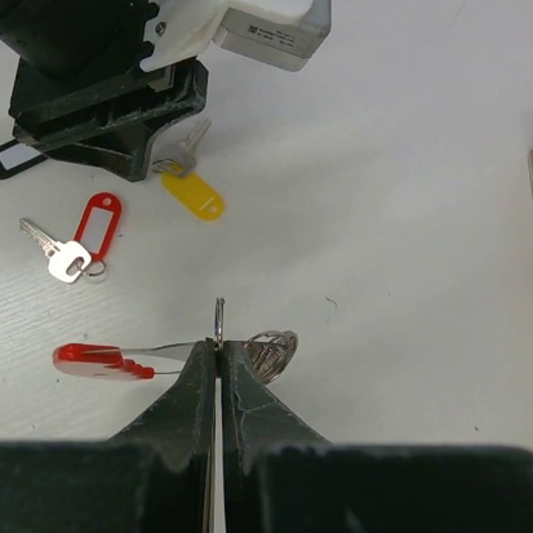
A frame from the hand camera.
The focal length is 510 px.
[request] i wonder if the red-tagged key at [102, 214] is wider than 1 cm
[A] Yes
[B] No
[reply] A
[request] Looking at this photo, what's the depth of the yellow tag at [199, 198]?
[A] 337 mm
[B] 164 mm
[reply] A
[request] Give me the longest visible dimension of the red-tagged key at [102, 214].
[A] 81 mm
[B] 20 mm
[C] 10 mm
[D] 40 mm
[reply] D
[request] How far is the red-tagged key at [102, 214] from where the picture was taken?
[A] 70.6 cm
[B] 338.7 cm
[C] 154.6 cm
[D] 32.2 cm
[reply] D
